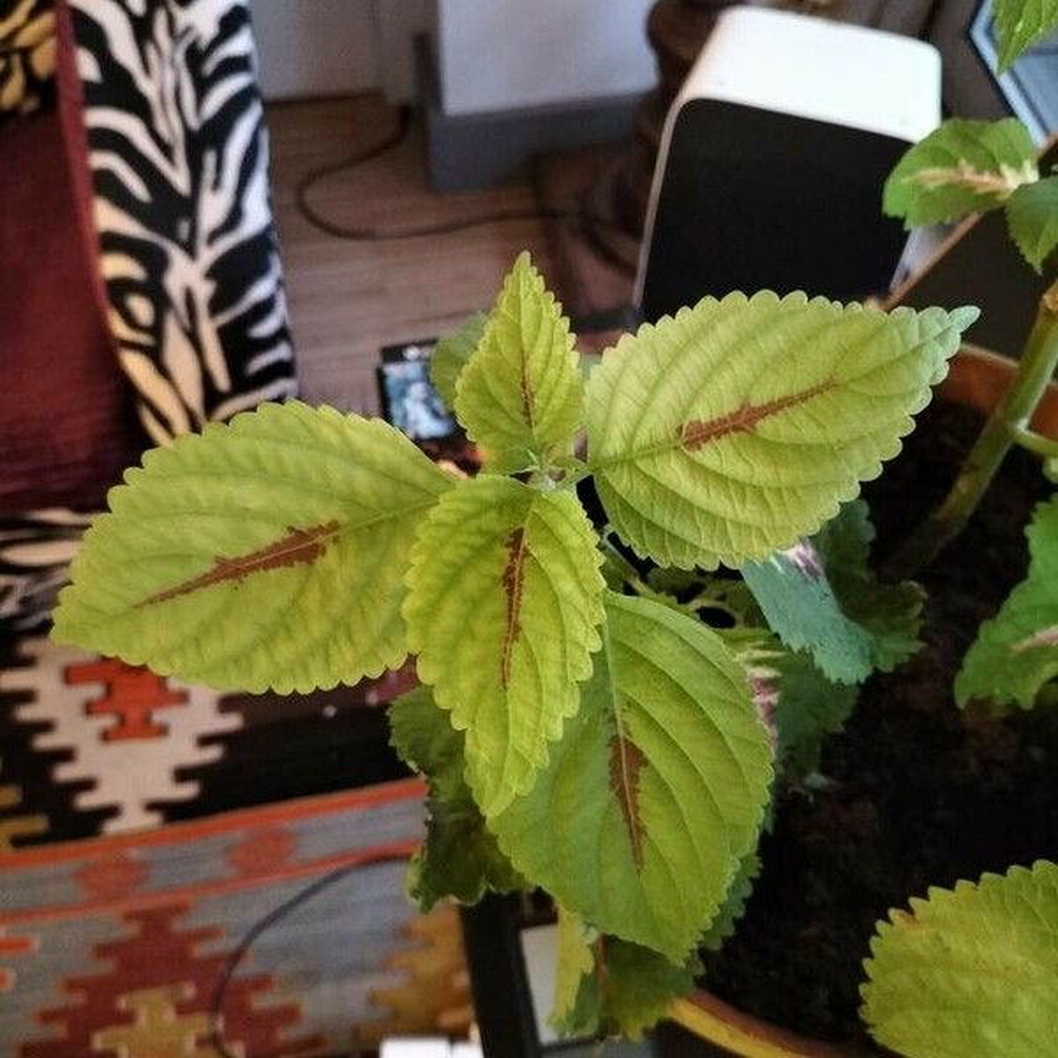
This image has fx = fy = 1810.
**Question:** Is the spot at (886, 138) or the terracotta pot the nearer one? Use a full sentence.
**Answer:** Between the spot at (886, 138) and the terracotta pot, the one closer to the camera is the terracotta pot.

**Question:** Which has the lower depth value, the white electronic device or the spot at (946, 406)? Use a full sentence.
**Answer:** Between the white electronic device and the spot at (946, 406), the one more in the foreground is the spot at (946, 406).

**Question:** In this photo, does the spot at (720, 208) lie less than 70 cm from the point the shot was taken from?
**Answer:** no

